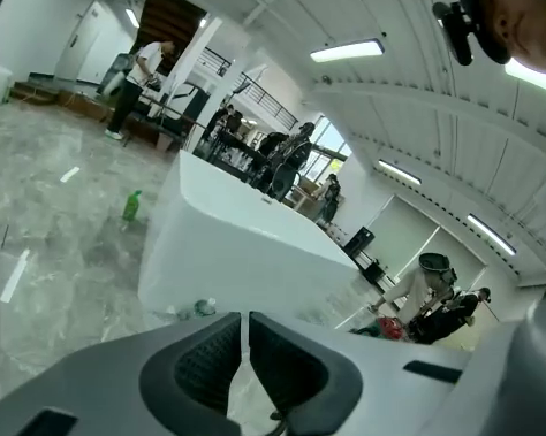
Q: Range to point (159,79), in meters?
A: 2.660 meters
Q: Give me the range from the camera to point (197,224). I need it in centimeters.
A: 49.8 centimeters
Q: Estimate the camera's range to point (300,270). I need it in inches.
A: 35.6 inches
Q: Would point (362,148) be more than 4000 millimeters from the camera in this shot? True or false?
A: true
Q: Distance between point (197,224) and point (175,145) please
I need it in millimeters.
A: 3438 millimeters
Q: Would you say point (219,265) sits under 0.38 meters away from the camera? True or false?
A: false
